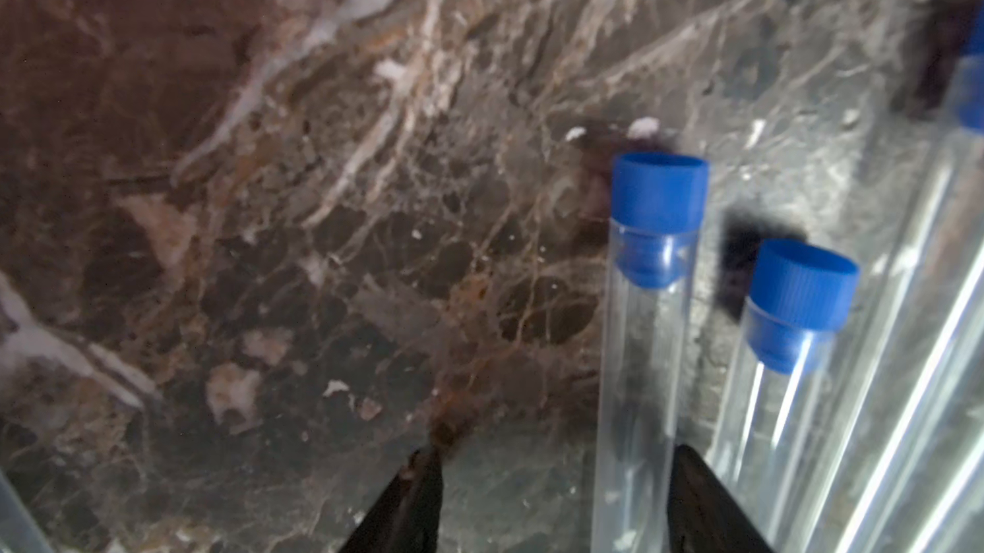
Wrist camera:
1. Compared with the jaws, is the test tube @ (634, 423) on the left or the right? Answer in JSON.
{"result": "right"}
